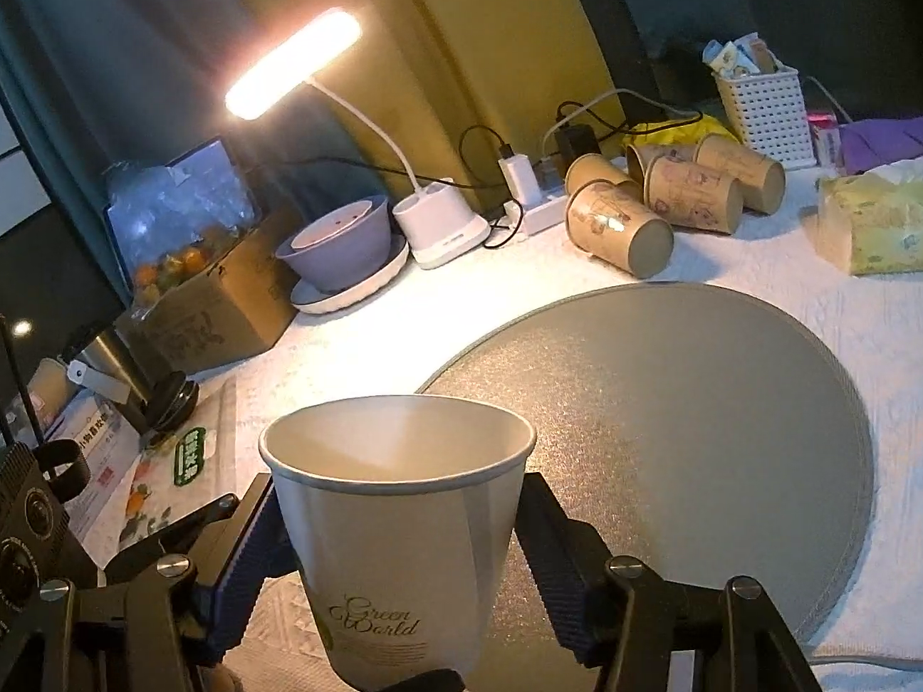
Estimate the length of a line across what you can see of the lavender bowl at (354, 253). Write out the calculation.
Real size ≈ 13.1 cm
Edges: (296, 273), (389, 228)
Size in pixels = √((389 − 296)² + (273 − 228)²) = 103 px
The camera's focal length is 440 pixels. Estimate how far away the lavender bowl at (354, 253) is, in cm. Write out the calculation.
Depth = focal length × real size / size in pixels = 440 × 13.1 / 103 = 56.0 cm
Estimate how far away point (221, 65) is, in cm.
46.4
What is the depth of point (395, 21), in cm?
40.8
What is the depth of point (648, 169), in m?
0.329
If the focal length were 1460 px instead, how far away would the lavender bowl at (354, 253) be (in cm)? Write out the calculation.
Depth = focal length × real size / size in pixels = 1460 × 13.1 / 103 = 185.7 cm
